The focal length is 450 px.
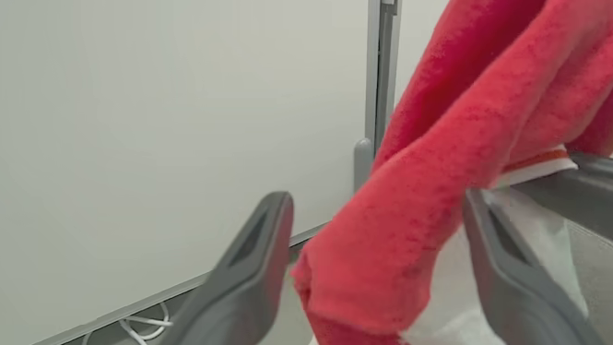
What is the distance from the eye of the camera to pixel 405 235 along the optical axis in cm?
10.5

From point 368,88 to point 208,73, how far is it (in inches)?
11.58

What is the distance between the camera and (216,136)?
0.717 m

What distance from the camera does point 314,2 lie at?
2.313ft

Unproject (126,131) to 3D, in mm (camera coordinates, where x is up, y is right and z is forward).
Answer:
(55, -234, 649)

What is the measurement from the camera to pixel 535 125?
0.122 m

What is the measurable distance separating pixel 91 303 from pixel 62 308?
0.122ft

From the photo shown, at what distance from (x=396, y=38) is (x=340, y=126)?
0.193 metres

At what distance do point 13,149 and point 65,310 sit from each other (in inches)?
9.95

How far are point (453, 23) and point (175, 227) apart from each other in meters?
0.670

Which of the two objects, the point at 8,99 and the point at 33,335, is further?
the point at 33,335

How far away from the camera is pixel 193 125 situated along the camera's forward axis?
690mm

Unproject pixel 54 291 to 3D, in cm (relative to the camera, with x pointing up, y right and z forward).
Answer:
(-16.5, -34.4, 68.9)

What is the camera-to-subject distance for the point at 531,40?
0.332 feet

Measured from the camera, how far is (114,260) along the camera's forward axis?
0.715 metres

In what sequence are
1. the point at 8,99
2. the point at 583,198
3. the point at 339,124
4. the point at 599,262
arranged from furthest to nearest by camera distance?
the point at 339,124
the point at 8,99
the point at 599,262
the point at 583,198

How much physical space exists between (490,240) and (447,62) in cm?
7.4

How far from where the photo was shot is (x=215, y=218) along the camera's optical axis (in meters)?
0.773

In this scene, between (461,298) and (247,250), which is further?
(461,298)

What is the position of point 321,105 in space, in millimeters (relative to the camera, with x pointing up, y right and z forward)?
(116, 28, 790)

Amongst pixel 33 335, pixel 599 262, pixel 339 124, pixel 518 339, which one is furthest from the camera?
pixel 339 124

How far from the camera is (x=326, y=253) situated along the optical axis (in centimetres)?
11.3

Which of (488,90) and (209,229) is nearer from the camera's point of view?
(488,90)
